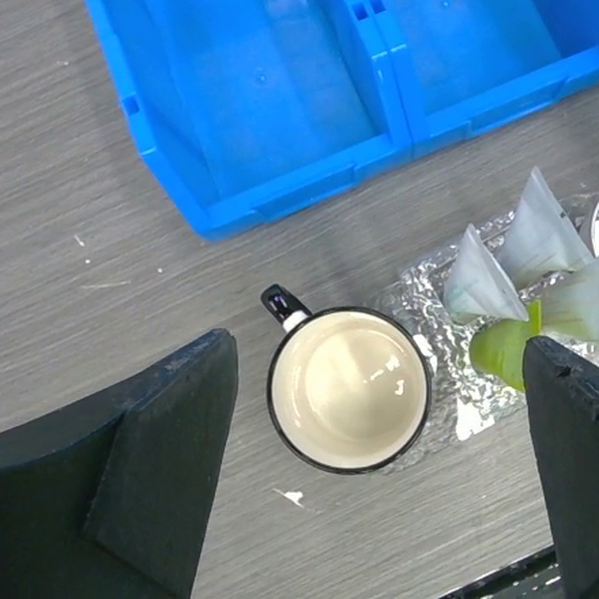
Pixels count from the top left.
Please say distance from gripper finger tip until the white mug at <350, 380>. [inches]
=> 7.1 inches.
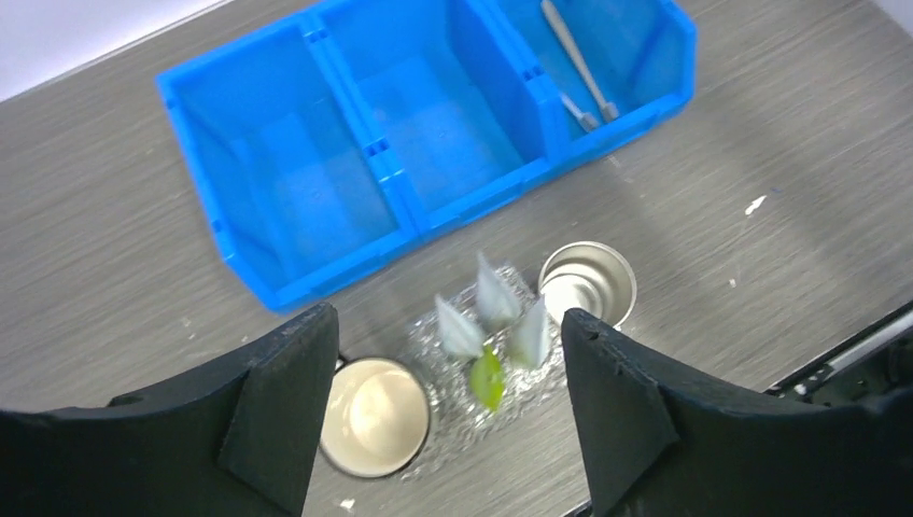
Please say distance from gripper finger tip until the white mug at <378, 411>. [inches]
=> 9.1 inches.
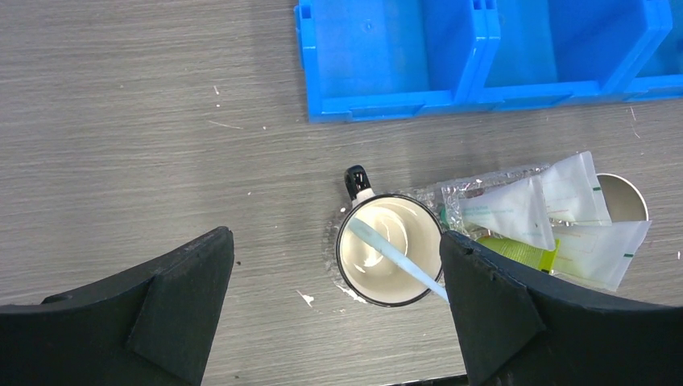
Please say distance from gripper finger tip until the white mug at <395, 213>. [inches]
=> 5.6 inches.
